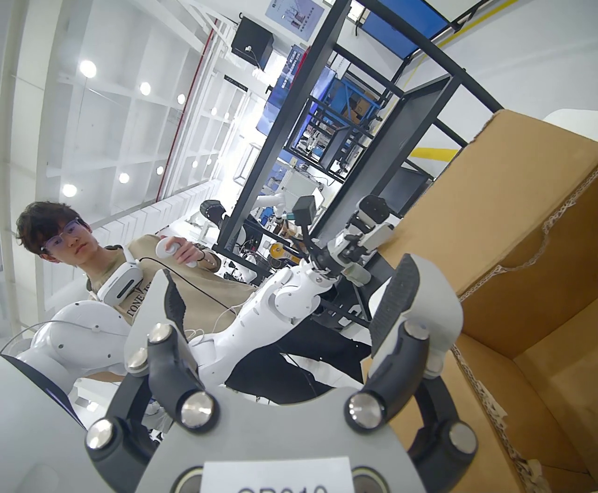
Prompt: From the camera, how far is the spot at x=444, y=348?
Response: Its depth is about 0.07 m.

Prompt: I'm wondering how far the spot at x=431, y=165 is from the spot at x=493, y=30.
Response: approx 1.44 m

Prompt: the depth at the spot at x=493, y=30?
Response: The spot at x=493, y=30 sits about 1.67 m away.

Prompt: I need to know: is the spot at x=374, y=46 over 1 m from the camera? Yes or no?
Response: Yes

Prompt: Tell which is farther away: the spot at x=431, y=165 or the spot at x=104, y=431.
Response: The spot at x=431, y=165, it's more distant.

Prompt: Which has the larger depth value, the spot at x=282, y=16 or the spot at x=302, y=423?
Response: The farther one is the spot at x=282, y=16.

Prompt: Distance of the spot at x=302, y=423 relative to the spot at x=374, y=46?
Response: Close to 4.53 m.

